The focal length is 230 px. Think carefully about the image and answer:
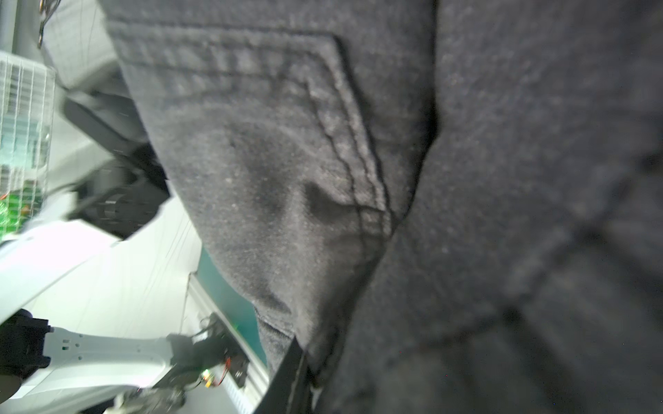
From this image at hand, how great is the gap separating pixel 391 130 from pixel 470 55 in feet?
0.071

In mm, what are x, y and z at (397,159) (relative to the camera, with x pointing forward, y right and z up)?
(65, 18, 12)

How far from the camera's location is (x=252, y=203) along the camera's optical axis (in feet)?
0.230

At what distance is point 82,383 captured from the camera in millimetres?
336

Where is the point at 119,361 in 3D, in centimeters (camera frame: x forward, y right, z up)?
(36.4, -33.5, -23.0)

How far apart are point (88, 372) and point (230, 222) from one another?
1.531 feet

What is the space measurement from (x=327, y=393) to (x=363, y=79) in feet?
0.251

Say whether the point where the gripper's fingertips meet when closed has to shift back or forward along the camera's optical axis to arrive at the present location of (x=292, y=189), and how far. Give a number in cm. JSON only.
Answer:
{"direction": "back", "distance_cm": 2.5}

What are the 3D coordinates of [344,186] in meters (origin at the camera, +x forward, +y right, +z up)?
(0.068, 0.004, 0.005)

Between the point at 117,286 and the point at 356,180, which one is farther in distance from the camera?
the point at 117,286

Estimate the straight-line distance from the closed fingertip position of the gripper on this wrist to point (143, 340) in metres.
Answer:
0.498

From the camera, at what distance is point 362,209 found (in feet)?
0.238

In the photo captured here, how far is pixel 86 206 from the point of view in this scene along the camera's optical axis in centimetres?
23.3

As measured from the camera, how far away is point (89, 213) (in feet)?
0.780

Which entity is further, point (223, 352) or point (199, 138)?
point (223, 352)

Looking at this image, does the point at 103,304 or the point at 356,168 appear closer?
the point at 356,168

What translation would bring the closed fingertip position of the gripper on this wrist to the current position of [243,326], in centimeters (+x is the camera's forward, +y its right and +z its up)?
(43.8, -20.4, -21.1)

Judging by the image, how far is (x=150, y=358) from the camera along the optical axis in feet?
1.325

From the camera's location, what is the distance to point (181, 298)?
81.3 cm

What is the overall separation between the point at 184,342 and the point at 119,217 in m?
0.354

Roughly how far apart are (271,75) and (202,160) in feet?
0.097

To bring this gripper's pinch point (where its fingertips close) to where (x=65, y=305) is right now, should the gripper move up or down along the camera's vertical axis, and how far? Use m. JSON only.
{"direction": "down", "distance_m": 0.191}

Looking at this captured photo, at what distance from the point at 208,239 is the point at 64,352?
0.427 meters

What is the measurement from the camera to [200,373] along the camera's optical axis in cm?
49.1

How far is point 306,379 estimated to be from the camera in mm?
68

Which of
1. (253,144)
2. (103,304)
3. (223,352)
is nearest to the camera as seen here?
(253,144)

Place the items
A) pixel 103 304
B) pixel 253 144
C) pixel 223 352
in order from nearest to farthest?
1. pixel 253 144
2. pixel 223 352
3. pixel 103 304
